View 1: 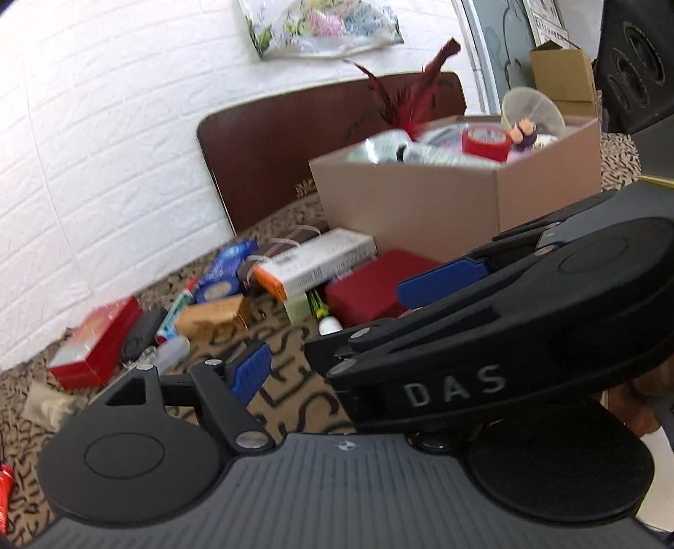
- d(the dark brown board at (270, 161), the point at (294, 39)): 9.9 in
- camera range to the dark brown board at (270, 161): 21.4 in
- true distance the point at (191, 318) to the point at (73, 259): 12.4 in
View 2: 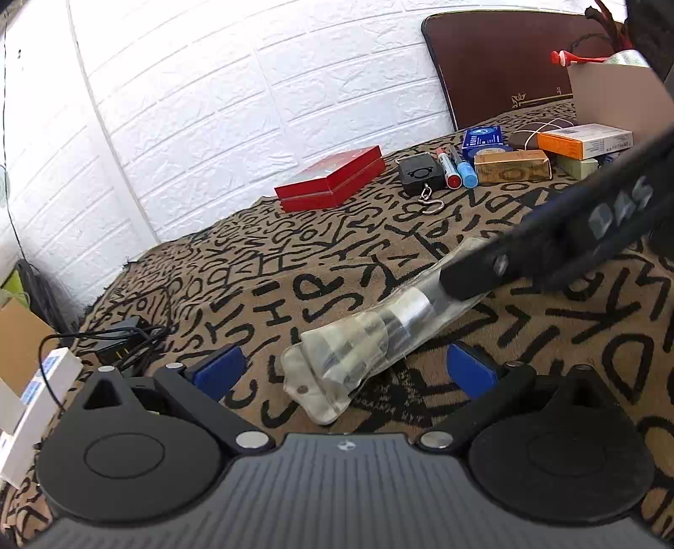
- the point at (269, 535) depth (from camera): 1.5 in
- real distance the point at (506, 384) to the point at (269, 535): 2.8 in
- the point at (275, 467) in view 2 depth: 2.0 in
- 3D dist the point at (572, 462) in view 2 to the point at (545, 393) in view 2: 1.3 in
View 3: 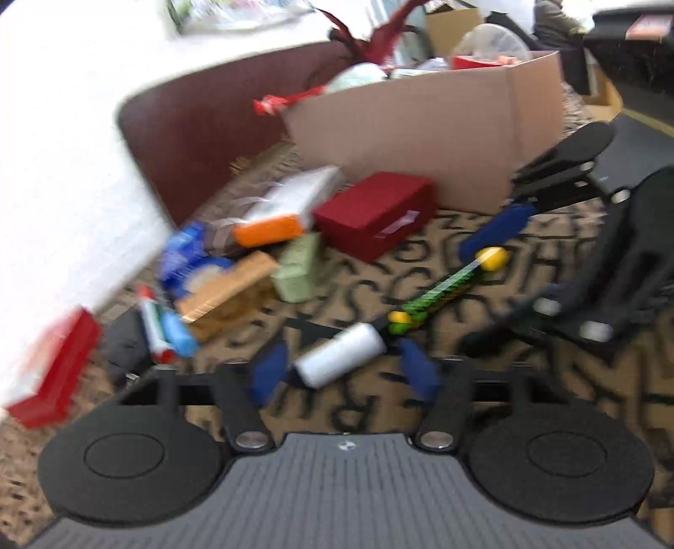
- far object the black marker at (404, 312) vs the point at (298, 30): the point at (298, 30)
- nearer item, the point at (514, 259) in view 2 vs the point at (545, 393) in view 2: the point at (545, 393) in view 2
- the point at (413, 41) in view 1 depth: 26.9 in
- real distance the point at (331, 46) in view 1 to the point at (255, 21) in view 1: 6.7 in
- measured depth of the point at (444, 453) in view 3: 2.3 in
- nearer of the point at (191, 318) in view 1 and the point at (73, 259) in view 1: the point at (191, 318) in view 1
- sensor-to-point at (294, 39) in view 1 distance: 18.2 in
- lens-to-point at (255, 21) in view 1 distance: 17.1 in
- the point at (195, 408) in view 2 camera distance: 2.8 in
